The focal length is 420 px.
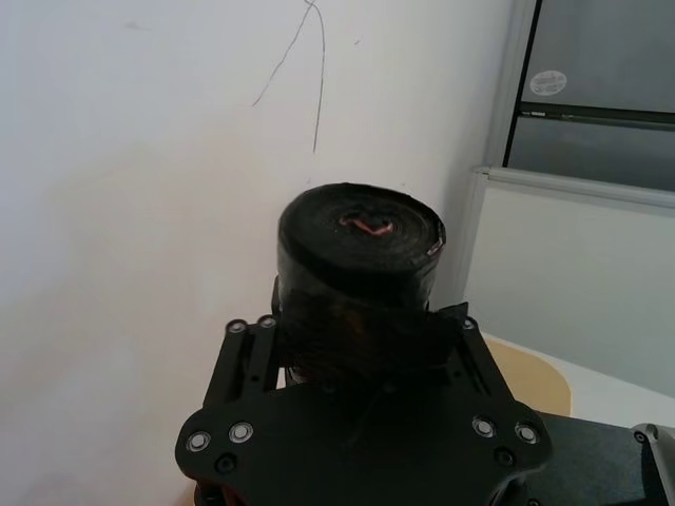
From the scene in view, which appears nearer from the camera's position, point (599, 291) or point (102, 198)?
point (102, 198)

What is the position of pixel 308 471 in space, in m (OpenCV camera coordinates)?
(-0.007, 0.056, 0.107)

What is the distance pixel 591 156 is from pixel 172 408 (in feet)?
2.618

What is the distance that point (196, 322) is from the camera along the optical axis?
0.298 m

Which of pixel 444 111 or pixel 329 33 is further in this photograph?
pixel 444 111

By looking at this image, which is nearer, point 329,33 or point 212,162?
point 212,162

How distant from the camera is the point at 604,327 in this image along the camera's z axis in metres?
0.686

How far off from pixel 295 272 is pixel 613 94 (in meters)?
0.811

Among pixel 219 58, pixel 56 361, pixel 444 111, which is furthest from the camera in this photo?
pixel 444 111

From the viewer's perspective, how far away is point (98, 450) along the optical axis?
0.795 feet

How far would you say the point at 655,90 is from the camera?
0.688 metres

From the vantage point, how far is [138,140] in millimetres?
222

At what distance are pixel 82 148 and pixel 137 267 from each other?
7.3 cm

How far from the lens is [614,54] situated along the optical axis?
2.300 ft

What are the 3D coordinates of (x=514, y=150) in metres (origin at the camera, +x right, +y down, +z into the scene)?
(0.352, -0.207, 0.819)

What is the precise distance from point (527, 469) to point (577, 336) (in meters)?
0.711

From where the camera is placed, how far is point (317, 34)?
1.063ft

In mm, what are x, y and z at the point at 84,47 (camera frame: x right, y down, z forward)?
(-115, -94, 187)

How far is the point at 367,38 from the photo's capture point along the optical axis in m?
0.383

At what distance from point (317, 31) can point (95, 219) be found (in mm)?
222

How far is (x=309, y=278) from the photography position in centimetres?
13.5

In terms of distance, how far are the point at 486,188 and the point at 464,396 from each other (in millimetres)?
647

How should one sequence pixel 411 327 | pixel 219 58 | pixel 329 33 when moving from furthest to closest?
pixel 329 33
pixel 219 58
pixel 411 327
